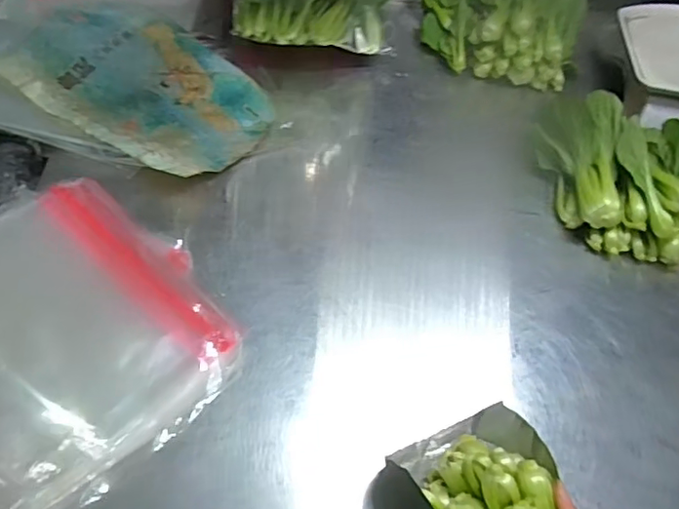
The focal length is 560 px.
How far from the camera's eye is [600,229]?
2.413ft

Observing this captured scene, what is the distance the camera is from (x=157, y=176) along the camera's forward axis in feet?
2.41

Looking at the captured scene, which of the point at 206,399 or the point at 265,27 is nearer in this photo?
the point at 206,399

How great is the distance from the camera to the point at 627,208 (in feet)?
2.43

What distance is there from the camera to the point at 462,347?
2.182 feet

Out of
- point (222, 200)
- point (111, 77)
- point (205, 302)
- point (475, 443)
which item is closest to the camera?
point (475, 443)

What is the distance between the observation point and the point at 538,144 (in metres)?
0.82

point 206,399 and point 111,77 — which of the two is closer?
point 206,399

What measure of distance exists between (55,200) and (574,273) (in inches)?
26.14

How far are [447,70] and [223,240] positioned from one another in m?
0.49

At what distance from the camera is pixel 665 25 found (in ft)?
2.80

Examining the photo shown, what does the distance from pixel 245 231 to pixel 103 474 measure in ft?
1.05

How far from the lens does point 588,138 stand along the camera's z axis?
76.1 cm

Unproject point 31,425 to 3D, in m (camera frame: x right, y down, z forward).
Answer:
(-0.292, 0.162, 0.532)

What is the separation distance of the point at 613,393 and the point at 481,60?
1.777 ft

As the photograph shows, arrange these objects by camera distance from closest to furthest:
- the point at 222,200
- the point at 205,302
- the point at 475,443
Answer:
the point at 475,443 → the point at 205,302 → the point at 222,200

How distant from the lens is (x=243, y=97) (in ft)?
2.72

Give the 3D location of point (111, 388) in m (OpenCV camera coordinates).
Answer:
(-0.230, 0.135, 0.565)

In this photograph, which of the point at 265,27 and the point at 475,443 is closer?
the point at 475,443

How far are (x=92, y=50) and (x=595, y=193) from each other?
75.6 centimetres

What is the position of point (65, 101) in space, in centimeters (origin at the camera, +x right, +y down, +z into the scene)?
(-38.8, -21.6, 78.5)

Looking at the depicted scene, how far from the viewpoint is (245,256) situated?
27.39 inches

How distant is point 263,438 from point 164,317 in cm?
17.2
